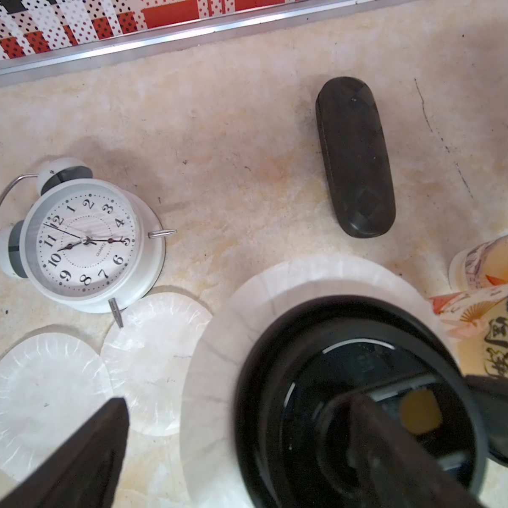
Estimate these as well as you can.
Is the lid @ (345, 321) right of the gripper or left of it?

right

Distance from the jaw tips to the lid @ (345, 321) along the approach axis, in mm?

14 mm

